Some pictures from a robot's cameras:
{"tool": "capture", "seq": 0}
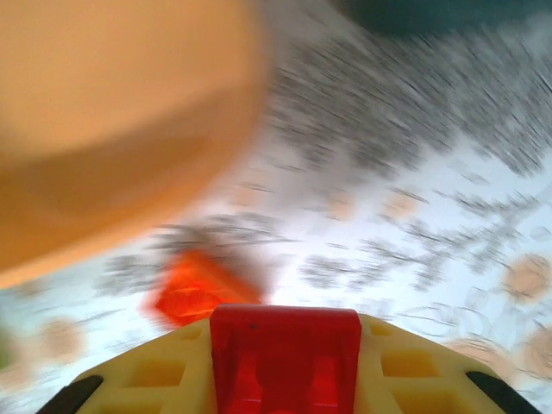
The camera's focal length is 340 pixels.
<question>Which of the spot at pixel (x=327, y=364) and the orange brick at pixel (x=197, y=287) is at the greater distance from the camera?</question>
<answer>the orange brick at pixel (x=197, y=287)</answer>
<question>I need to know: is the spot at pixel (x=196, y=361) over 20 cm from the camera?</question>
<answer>no</answer>
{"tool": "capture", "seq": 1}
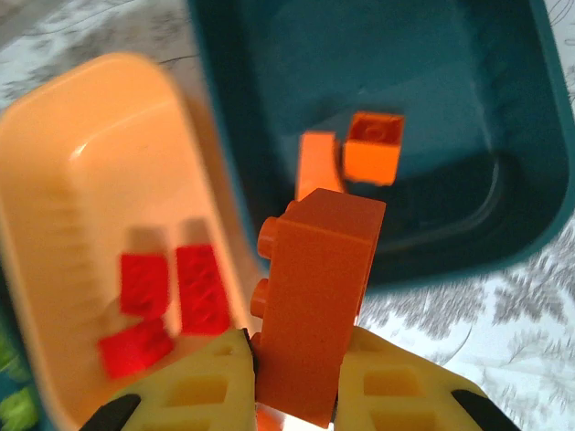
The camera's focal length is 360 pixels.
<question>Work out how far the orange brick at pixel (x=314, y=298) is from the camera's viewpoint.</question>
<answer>6.9 cm</answer>
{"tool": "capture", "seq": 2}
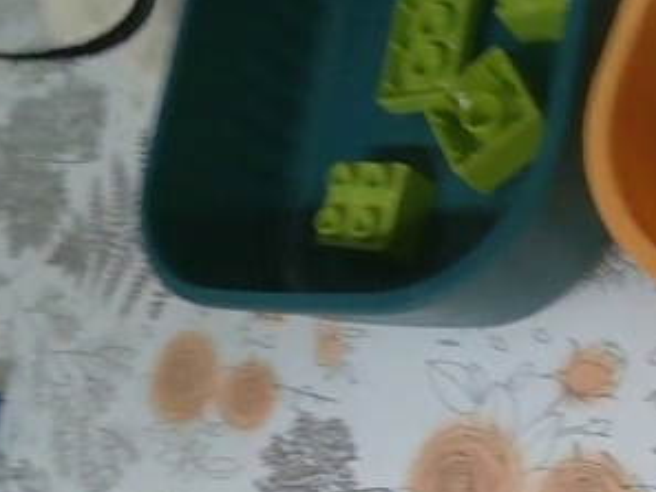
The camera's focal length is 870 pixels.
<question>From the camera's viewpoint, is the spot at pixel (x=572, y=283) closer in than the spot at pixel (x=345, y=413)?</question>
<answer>yes</answer>
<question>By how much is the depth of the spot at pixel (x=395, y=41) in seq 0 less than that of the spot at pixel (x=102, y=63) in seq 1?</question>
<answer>7.1 cm</answer>
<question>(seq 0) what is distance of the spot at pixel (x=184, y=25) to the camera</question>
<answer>15.9 cm</answer>
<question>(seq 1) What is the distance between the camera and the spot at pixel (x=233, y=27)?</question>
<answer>23.6 cm</answer>
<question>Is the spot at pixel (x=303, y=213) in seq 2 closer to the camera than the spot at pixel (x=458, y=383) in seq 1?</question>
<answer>no</answer>
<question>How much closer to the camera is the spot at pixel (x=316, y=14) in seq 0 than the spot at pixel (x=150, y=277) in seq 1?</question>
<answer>11.1 cm</answer>
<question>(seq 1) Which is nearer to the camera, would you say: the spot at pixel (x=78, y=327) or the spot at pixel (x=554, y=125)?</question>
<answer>the spot at pixel (x=554, y=125)</answer>
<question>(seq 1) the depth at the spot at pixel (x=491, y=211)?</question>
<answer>21.6 cm</answer>
